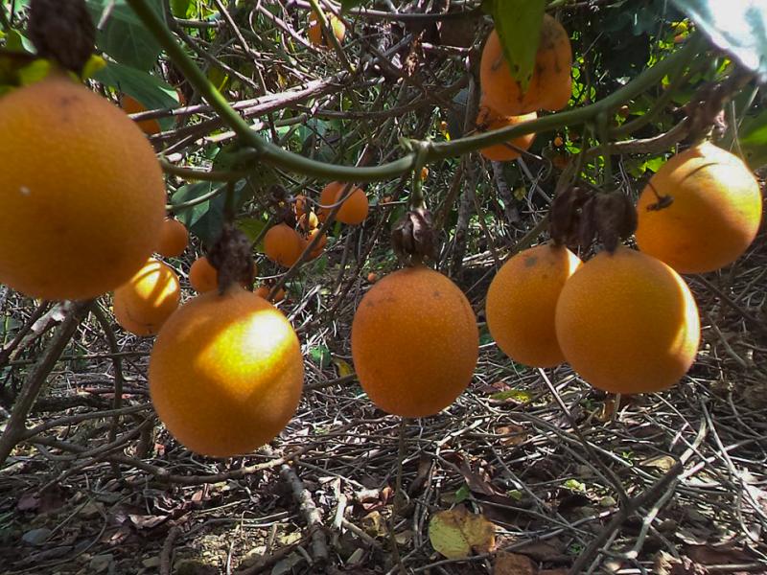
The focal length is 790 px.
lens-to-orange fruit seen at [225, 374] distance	10.3 inches
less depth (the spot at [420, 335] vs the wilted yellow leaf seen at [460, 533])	the spot at [420, 335]
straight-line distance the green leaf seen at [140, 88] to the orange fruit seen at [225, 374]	7.9 inches
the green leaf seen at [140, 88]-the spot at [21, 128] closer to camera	the spot at [21, 128]
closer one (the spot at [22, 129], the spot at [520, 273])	the spot at [22, 129]
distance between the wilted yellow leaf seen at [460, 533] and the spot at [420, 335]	10.8 inches
